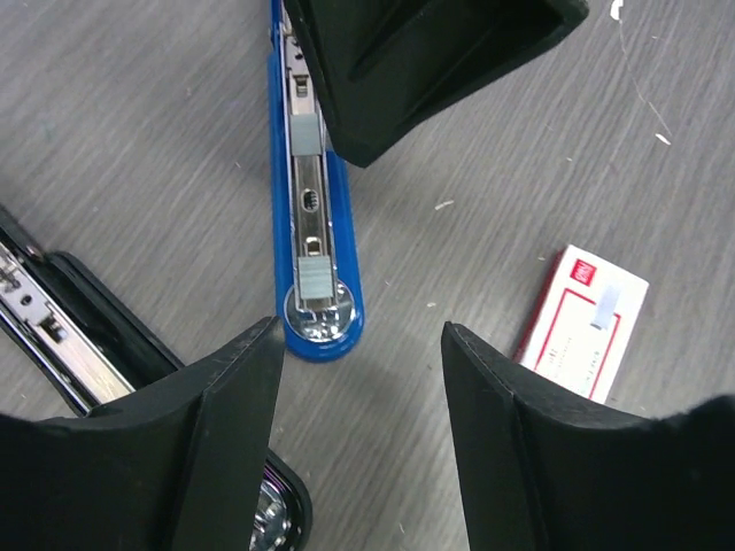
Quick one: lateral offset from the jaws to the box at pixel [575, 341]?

Right 88 millimetres.

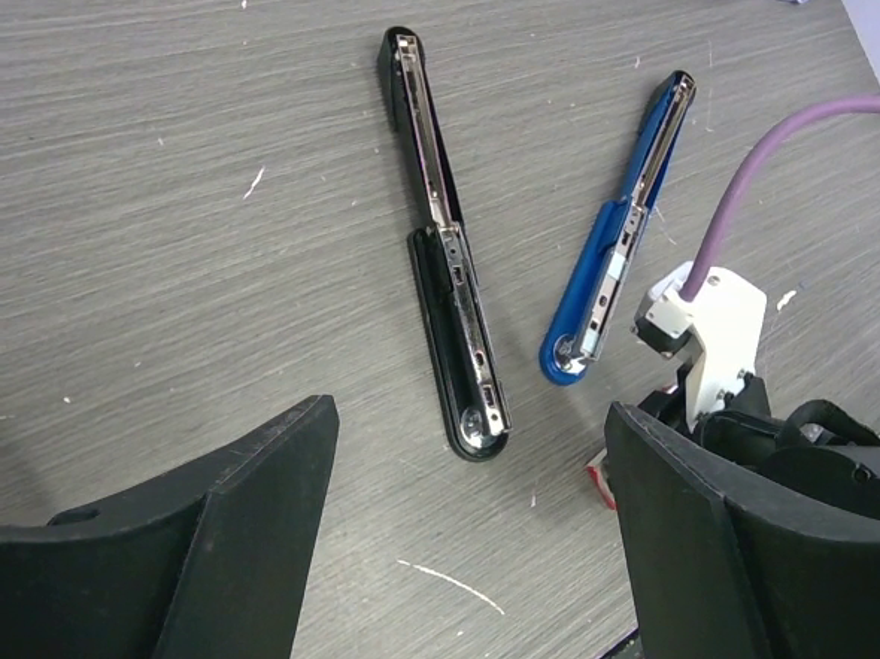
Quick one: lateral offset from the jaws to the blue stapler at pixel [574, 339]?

Right 68 millimetres.

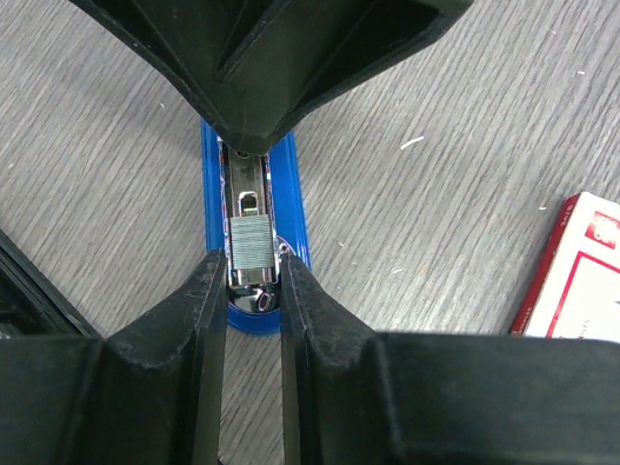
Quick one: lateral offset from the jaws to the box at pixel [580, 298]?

Right 104 millimetres.

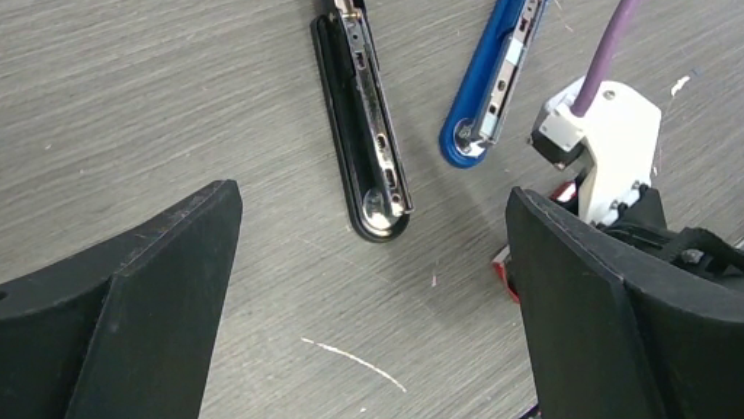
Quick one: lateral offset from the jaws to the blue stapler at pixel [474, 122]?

Right 68 millimetres.

